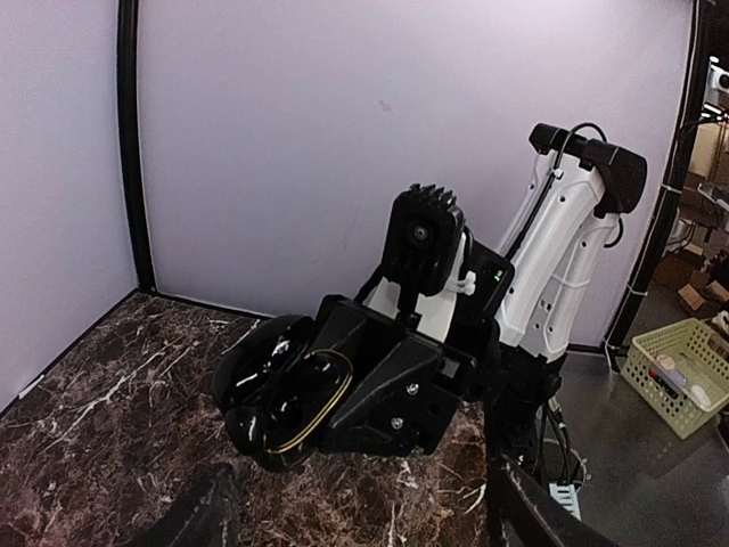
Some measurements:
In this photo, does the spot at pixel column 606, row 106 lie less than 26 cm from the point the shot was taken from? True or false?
false
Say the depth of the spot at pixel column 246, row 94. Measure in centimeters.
60.5 cm
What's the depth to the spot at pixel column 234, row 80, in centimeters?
59.6 cm
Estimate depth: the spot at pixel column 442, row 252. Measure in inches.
7.6 in
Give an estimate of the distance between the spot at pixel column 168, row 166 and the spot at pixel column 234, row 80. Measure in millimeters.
227 mm
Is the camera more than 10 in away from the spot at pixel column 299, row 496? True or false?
true
